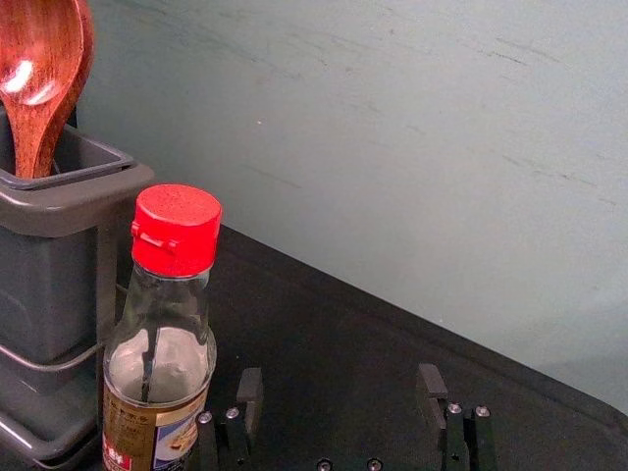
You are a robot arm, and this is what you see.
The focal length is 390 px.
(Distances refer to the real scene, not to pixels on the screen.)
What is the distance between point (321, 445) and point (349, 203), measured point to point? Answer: Around 49.5 centimeters.
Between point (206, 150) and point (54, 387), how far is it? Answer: Around 63.5 centimeters.
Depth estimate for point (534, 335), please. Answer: Around 69.5 centimeters.
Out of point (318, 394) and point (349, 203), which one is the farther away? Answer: Point (349, 203).
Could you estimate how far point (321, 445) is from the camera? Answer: Around 26.7 centimeters.
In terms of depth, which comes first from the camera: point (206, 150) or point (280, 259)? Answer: Point (280, 259).
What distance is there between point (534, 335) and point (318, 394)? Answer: Around 56.3 centimeters.
